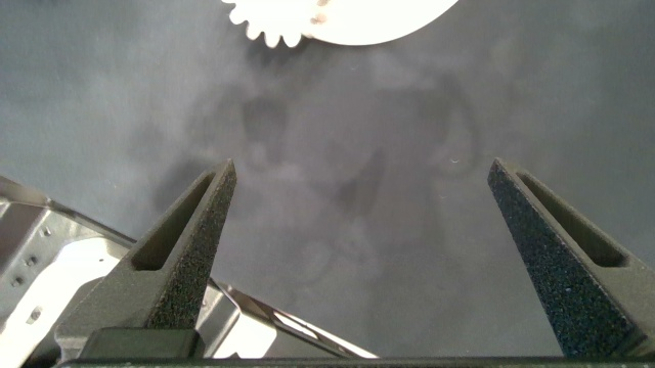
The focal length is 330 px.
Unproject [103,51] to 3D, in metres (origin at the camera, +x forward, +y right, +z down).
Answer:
(0.198, -0.137, -0.080)

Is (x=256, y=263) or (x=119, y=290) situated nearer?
(x=119, y=290)

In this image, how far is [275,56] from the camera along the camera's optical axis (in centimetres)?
19.8

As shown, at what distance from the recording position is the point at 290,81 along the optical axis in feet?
0.673

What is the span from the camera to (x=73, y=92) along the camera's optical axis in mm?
213

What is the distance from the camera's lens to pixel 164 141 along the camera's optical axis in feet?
0.753

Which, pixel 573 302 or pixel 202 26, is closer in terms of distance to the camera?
pixel 573 302

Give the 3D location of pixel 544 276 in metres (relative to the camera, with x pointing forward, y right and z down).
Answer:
(0.092, 0.059, 0.026)

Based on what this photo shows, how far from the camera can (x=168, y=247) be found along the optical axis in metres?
0.088

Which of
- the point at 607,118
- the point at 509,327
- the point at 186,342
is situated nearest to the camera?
the point at 186,342

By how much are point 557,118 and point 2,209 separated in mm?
481

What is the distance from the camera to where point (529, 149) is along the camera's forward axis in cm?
22.5

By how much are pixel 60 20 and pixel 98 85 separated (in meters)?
0.038

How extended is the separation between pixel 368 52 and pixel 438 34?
4.0 cm

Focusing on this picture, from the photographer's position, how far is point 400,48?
0.193m

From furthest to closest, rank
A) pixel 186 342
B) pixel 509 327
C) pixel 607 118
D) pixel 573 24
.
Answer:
1. pixel 509 327
2. pixel 607 118
3. pixel 573 24
4. pixel 186 342

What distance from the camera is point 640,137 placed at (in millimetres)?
218

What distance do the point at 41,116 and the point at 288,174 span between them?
169 mm

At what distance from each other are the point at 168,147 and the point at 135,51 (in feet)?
0.210

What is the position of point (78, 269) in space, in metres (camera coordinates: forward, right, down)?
(0.349, -0.269, 0.090)

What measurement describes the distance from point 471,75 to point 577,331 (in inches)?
6.30

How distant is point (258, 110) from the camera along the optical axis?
21.6cm

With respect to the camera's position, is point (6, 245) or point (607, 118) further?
point (6, 245)
